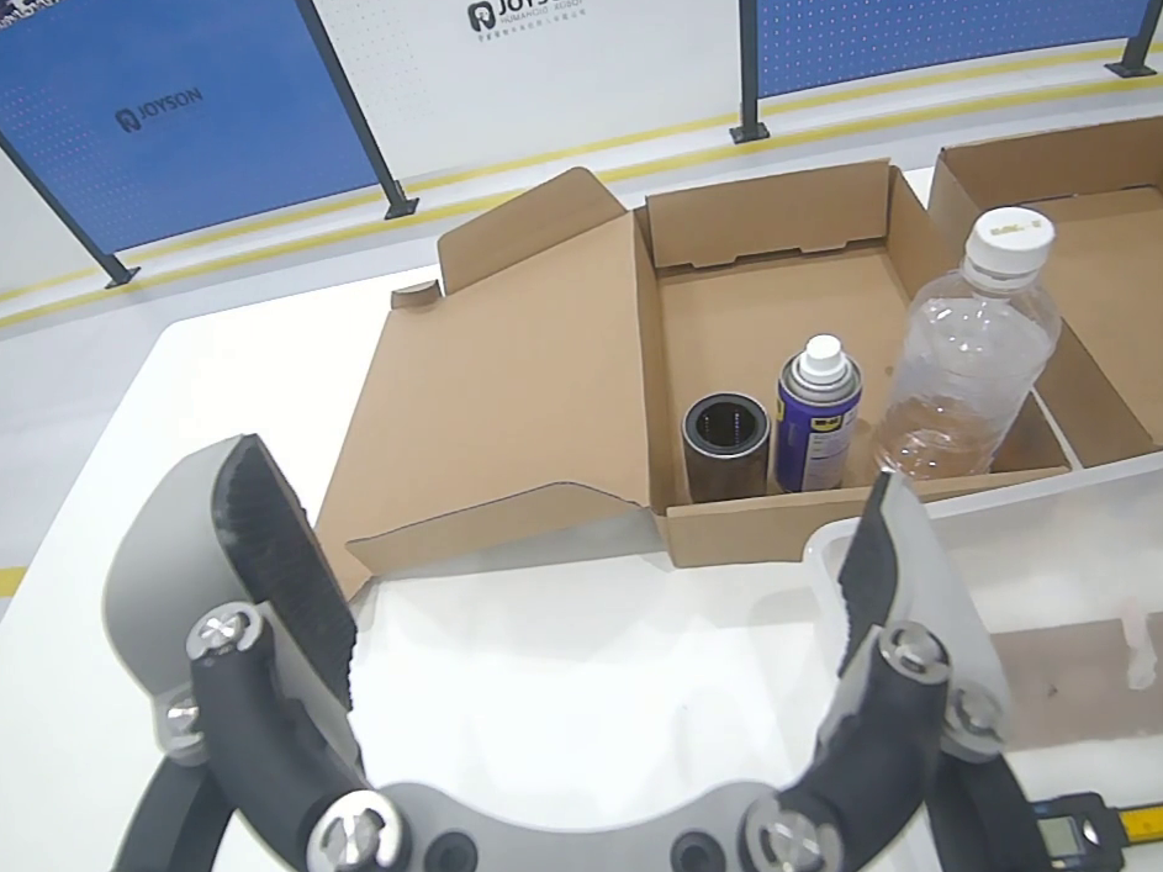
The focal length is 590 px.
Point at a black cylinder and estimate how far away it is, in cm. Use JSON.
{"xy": [725, 429], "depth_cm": 36.6}
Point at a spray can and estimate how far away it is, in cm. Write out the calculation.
Position in the image: (818, 389)
Edge pixels: (777, 411), (854, 416)
Size in the image = √((854 − 777)² + (416 − 411)²) = 77 px
True size ≈ 4.1 cm
Depth = focal length × true size / size in the image = 590 × 4.1 / 77 = 31.4 cm
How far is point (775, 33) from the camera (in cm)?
208.6
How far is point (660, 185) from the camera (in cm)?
217.8
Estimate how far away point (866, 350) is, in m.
0.445
